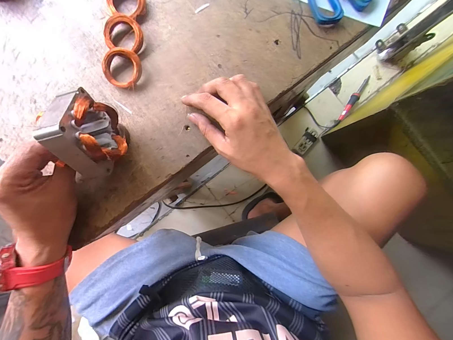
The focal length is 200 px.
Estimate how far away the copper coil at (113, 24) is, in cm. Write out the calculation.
Opposite edges: (103, 34), (143, 34)
Real span across the line of sight ≈ 5.4 cm
Apparent span = 143 - 103 = 40 px
Depth = focal length · real span / apparent span = 200 · 5.4 / 40 = 27.0 cm
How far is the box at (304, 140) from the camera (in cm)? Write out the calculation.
Opposite edges: (314, 130), (297, 154)
Real span across the line of sight ≈ 11.3 cm
Apparent span = √((314 - 297)² + (154 - 130)²) = 29 px
Depth = focal length · real span / apparent span = 200 · 11.3 / 29 = 77.9 cm
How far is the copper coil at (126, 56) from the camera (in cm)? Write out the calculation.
Opposite edges: (121, 47), (121, 88)
Real span across the line of sight ≈ 5.5 cm
Apparent span = 88 - 47 = 41 px
Depth = focal length · real span / apparent span = 200 · 5.5 / 41 = 26.8 cm
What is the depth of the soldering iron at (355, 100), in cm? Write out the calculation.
Opposite edges: (370, 77), (336, 123)
Real span across the line of sight ≈ 21.9 cm
Apparent span = √((370 - 336)² + (123 - 77)²) = 57 px
Depth = focal length · real span / apparent span = 200 · 21.9 / 57 = 76.8 cm
